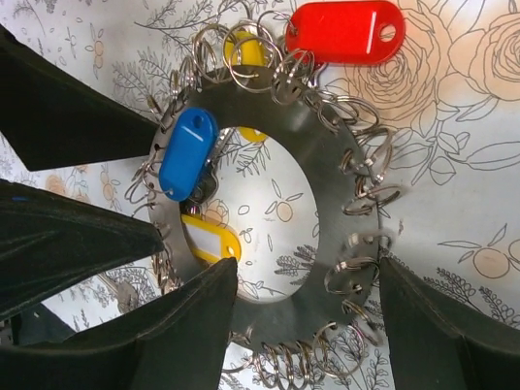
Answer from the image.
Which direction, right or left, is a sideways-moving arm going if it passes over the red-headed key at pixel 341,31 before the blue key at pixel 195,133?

Left

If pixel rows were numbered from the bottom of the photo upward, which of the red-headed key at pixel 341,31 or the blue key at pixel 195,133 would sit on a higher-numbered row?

The red-headed key

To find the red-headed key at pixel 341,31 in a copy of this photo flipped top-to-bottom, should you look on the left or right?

Right

